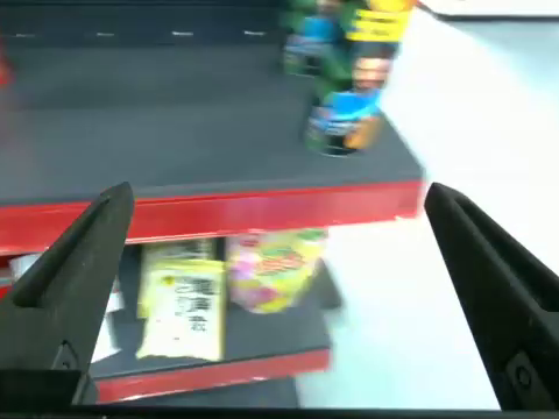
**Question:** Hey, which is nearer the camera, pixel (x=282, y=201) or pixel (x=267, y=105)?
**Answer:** pixel (x=282, y=201)

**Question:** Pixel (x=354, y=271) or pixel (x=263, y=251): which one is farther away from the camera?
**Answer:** pixel (x=354, y=271)

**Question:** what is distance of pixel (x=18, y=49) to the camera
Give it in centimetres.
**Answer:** 47.8 cm

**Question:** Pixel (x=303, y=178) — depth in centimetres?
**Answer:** 35.9 cm

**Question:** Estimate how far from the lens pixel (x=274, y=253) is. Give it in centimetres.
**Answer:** 63.6 cm

